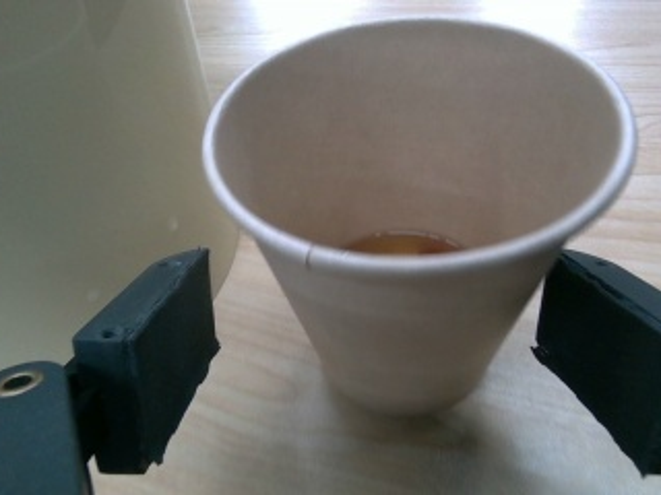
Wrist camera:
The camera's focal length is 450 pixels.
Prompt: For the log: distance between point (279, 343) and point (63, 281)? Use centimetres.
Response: Roughly 6.5 cm in a straight line.

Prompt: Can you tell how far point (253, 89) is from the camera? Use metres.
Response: About 0.091 m.

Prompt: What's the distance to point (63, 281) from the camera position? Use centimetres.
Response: 10.5 cm, roughly.

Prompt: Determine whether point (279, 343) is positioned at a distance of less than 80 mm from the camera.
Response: no

